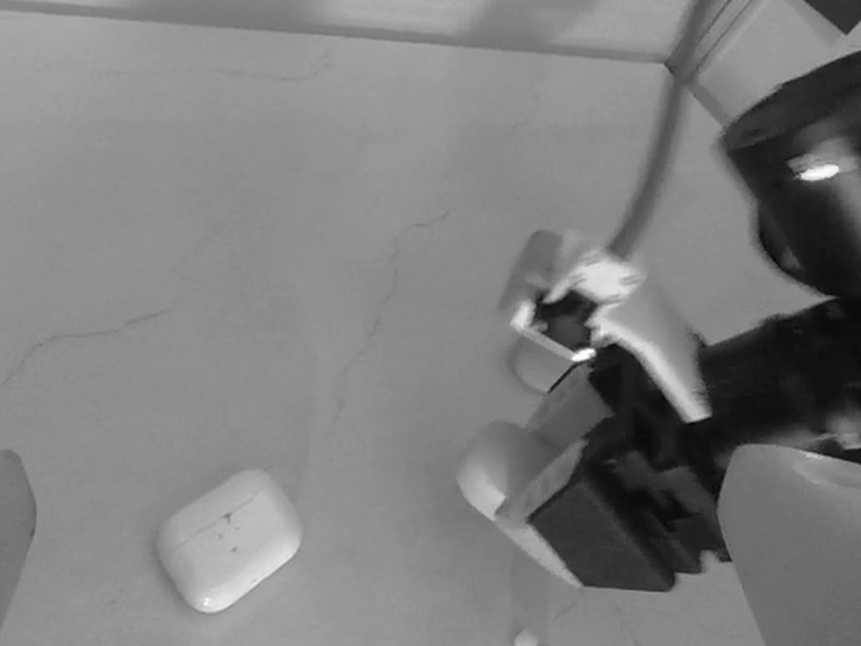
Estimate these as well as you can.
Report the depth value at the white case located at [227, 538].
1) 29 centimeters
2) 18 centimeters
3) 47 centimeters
1)
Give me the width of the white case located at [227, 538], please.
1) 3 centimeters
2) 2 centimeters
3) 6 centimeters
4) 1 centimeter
3)
